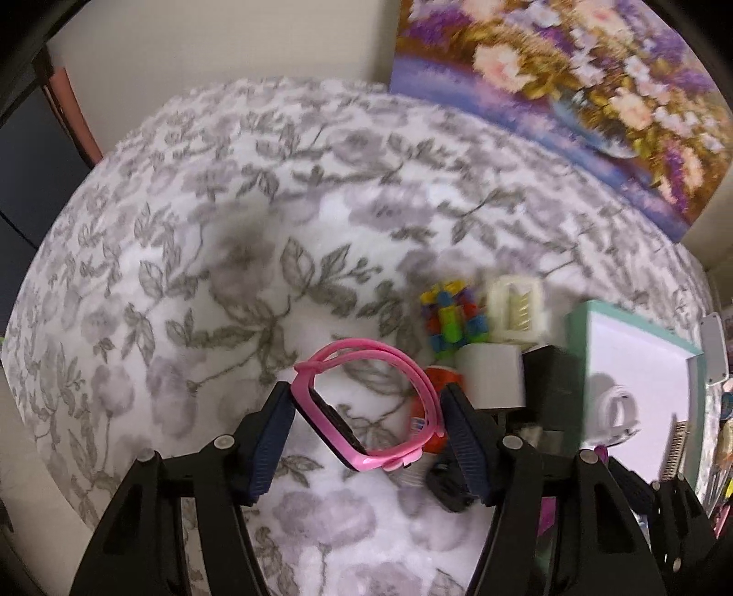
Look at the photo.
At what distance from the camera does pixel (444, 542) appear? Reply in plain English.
Around 0.138 m.
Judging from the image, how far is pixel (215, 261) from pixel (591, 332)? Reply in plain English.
They're about 0.334 m apart.
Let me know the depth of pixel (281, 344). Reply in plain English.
Estimated at 0.186 m.
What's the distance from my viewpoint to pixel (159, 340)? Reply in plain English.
Its depth is about 0.181 m.
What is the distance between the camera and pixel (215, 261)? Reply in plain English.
Approximately 0.207 m.
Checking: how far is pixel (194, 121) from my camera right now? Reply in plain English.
I'd say 0.305 m.
